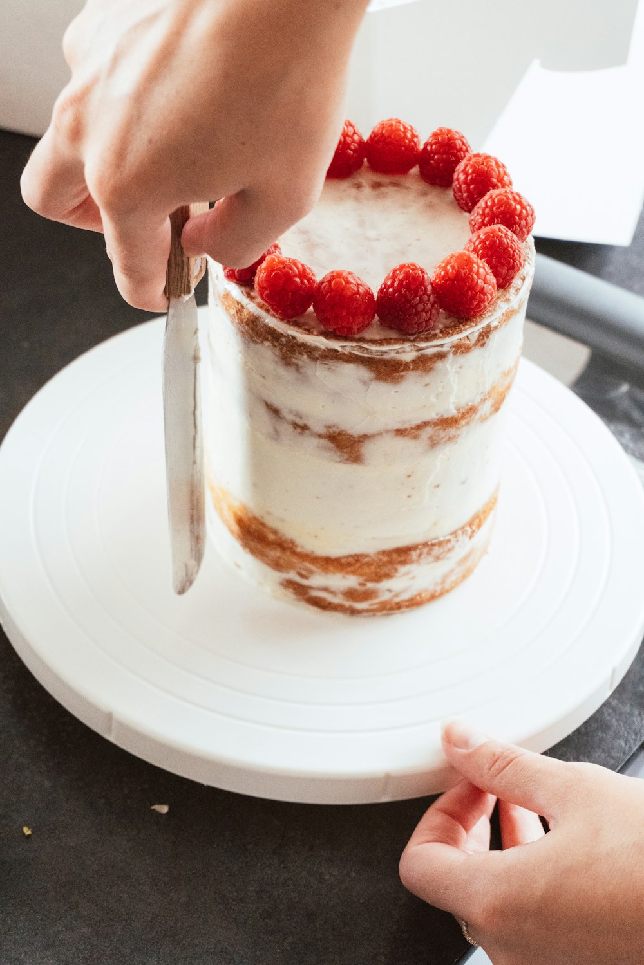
Okay, and how long is the cake at 359,412?
Approximately 175 mm.

I'm about to grab the cake at 359,412. How wide is it?
Approximately 117 mm.

Guess the length of the metal knife blade at 183,409.
Approximately 152 mm.

How wide must the gripper open to fit around the raspberry at 407,300?
Approximately 22 mm.

